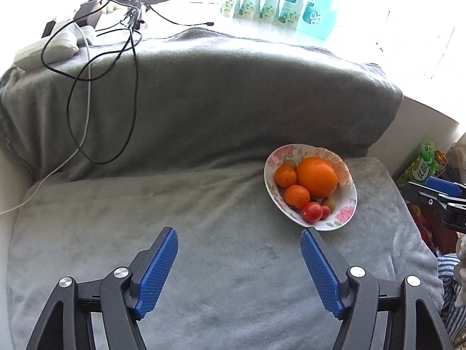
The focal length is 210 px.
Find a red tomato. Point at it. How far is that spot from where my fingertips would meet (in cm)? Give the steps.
Where the fingertips would meet: pixel (239, 229), depth ≈ 13.1 cm
Red tomato: pixel (312, 212), depth ≈ 29.2 cm
Forward = object depth - fingertip depth = 29.2 - 13.1 = 16.1 cm
Right of the fingertips ≈ 10.7 cm
Down from the fingertips ≈ 2.1 cm
Straight-line distance = √(forward² + right² + down²) = √(16.1² + 10.7² + 2.1²) = 19.4 cm
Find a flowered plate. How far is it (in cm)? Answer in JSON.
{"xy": [344, 196], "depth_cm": 34.6}
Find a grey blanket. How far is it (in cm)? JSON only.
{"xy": [240, 318], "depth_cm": 22.1}
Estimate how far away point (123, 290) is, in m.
0.064
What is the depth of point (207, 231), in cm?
29.1
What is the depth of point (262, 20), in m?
0.528
